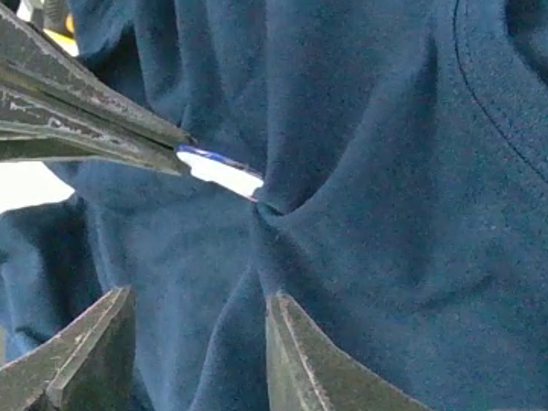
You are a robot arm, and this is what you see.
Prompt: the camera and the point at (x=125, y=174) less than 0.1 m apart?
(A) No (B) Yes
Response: A

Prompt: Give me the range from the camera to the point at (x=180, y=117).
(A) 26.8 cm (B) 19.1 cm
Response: A

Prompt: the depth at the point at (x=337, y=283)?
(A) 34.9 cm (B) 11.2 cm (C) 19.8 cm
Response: C

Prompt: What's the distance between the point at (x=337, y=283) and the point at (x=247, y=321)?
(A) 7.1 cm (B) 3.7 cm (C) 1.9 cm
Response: B

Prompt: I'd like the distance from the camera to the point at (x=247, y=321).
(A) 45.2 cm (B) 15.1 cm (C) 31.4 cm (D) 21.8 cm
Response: D

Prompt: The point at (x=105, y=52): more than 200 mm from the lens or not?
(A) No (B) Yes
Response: B

